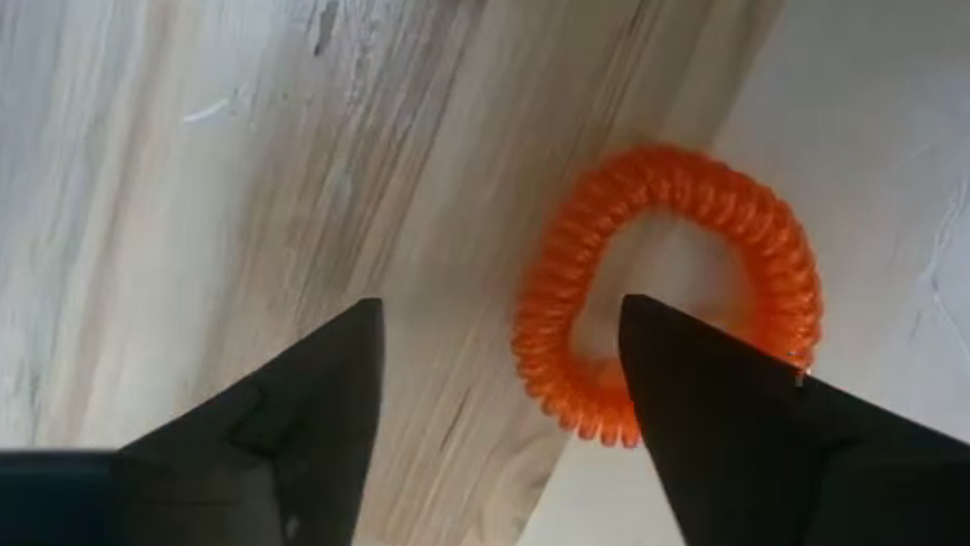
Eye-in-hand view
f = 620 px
move to the orange coil in tool frame ... right by 2 centimetres, then up by 3 centimetres, then forward by 0 centimetres
